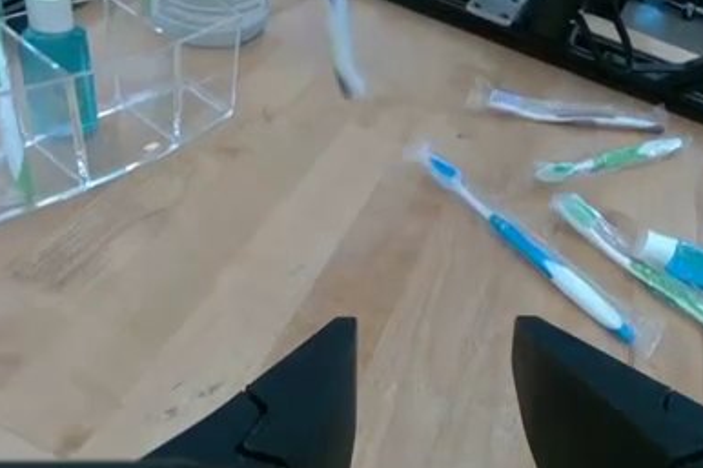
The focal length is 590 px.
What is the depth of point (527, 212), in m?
0.424
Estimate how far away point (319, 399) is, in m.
0.073
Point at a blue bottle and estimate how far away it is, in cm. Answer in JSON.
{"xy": [51, 33], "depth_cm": 30.5}
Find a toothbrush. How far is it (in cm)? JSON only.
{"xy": [538, 254], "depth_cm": 38.1}
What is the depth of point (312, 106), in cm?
46.0
